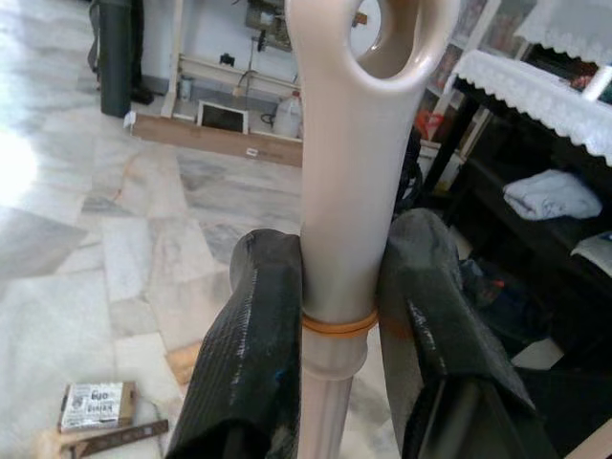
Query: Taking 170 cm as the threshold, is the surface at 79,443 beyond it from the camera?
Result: No.
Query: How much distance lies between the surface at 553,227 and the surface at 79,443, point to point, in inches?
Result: 47.6 in.
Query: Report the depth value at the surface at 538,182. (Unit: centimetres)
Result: 112.6 cm.
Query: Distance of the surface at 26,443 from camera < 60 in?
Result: Yes.
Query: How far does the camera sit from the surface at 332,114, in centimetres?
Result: 6.8 cm.
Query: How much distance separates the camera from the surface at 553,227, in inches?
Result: 41.6 in.
